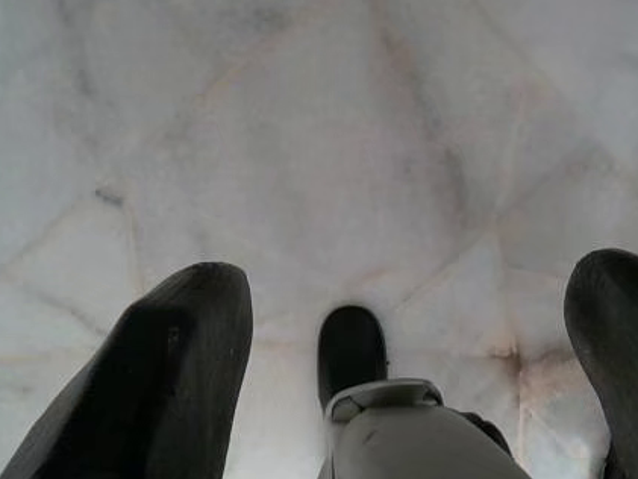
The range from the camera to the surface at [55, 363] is 26.2 inches.
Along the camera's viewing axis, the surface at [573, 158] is 25.3 inches out.
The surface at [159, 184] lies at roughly 26.3 inches from the camera.
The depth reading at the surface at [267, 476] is 25.3 inches.
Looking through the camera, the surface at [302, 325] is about 25.6 inches away.
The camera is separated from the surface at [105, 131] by 26.6 inches.
